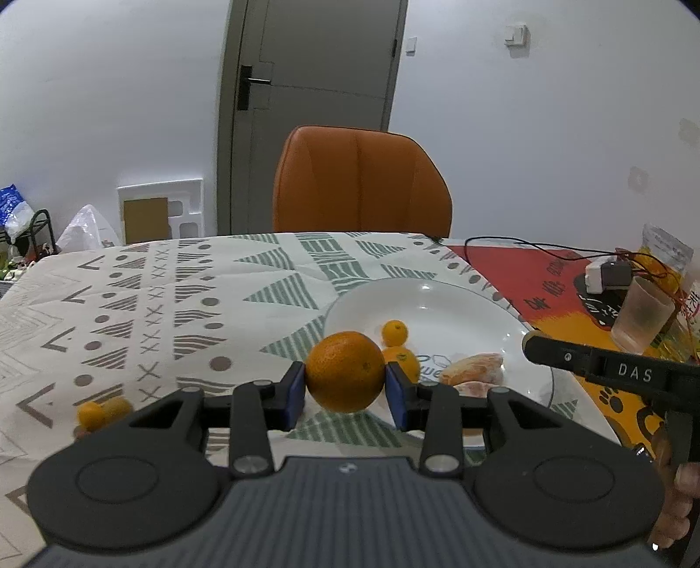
**Question:** how far away is the white charger located at [608, 273] from the white plate located at [460, 302]
Give it in centimetres.
**Answer:** ~39 centimetres

**Question:** how far away is the spot at [554, 186] from the patterned cloth located at [175, 297]
Give it in centimetres.
**Answer:** ~98 centimetres

**Question:** how far away is the spot at [309, 334] from the orange chair located at [361, 184]
Give it in centimetres.
**Answer:** ~58 centimetres

**Question:** how far away is the spot at [502, 240] from the spot at [96, 214]
Give it in centimetres.
**Answer:** ~166 centimetres

**Question:** how far away is the spot at [218, 139] from the spot at [408, 245]
Give it in centimetres.
**Answer:** ~130 centimetres

**Question:** More than 400 centimetres between the camera and the spot at [215, 193]?
**Answer:** nope

**Question:** How far does the camera sit from the white charger located at [608, 273]? Give it in centimetres.
**Answer:** ~46 centimetres

